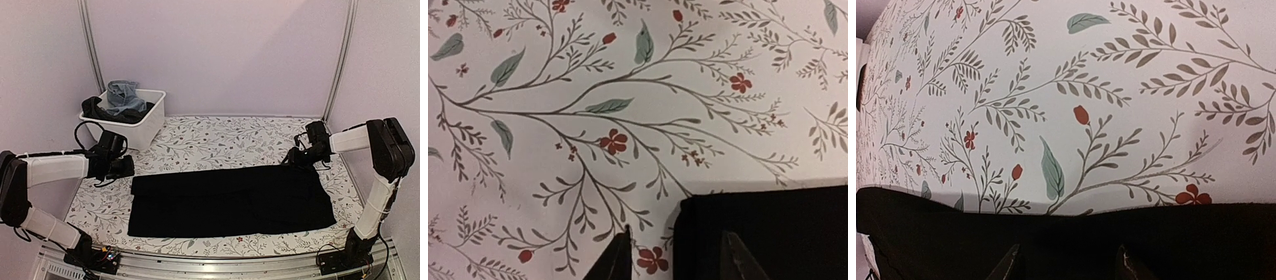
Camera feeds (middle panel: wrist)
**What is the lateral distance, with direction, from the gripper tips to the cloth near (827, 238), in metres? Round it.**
0.11m to the right

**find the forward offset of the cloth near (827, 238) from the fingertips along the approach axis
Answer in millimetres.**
around 45mm

